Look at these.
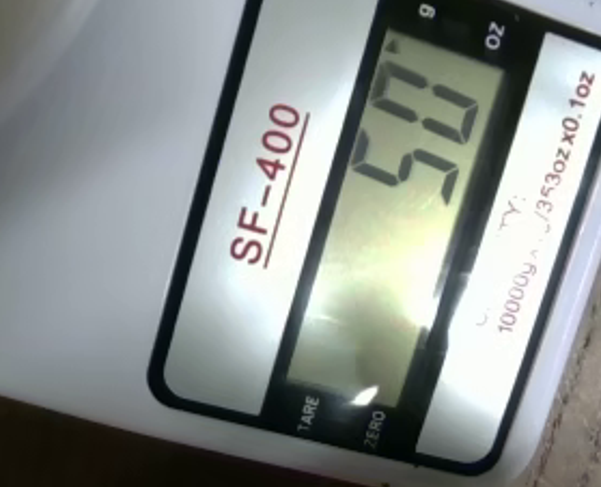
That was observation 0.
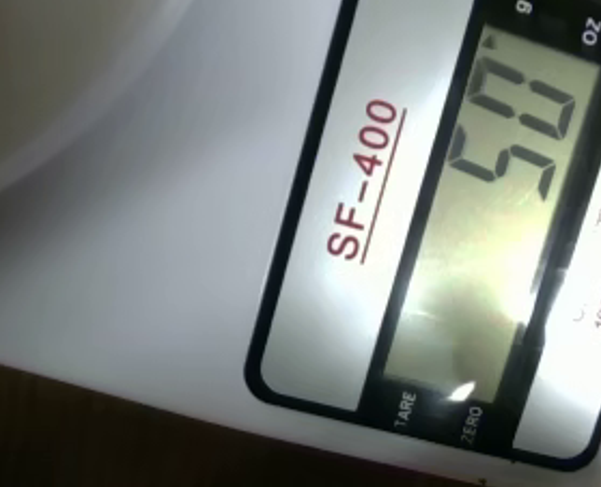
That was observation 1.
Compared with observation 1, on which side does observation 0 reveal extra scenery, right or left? right
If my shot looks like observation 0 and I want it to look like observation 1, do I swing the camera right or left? left
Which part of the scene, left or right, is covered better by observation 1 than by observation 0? left
